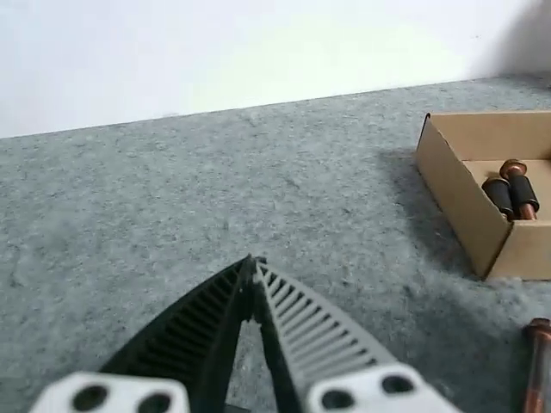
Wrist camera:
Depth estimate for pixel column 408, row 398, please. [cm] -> ~7.0 centimeters
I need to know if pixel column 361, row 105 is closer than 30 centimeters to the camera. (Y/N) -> N
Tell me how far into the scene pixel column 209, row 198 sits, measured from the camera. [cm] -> ~32.7 centimeters
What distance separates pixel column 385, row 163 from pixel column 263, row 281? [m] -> ~0.284 meters
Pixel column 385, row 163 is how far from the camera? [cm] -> ~37.0 centimeters
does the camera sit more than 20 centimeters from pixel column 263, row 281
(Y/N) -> N
